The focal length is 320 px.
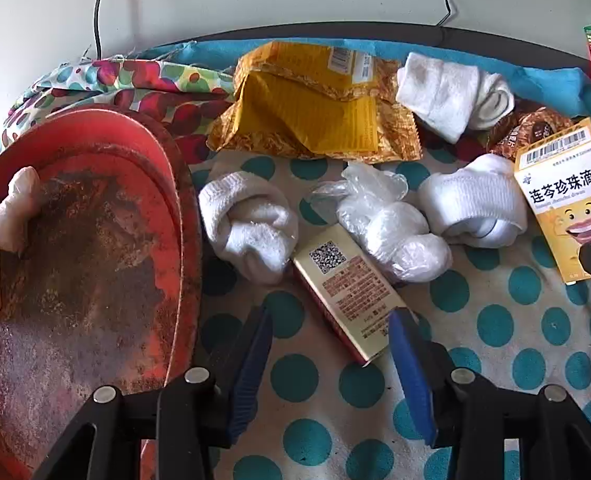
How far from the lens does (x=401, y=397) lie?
13.7 cm

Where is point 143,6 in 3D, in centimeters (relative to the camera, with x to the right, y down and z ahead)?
(-18.8, -26.8, 27.2)

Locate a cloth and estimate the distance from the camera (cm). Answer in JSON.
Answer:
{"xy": [251, 222], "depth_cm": 14.6}

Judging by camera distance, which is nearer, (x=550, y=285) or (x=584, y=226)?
(x=584, y=226)

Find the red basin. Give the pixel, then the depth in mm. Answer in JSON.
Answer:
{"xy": [90, 285], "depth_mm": 180}

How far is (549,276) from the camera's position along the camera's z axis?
0.153 metres

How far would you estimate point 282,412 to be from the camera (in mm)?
139

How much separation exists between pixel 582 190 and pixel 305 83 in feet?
0.580

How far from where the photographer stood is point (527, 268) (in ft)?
0.516

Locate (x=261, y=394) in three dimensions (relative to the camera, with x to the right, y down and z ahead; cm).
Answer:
(-1.8, 7.6, 14.5)

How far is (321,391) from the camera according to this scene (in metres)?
0.140

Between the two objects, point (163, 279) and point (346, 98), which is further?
point (346, 98)

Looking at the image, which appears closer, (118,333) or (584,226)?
(584,226)

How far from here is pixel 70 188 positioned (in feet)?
0.726

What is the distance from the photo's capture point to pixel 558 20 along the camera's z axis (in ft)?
0.803

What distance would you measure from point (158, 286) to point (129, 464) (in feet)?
0.420

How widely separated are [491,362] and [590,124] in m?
0.133

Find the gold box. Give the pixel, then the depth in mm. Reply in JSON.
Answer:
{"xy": [351, 296], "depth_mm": 135}

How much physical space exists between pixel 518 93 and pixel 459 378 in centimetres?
29.2

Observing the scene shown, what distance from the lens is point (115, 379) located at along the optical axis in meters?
0.152
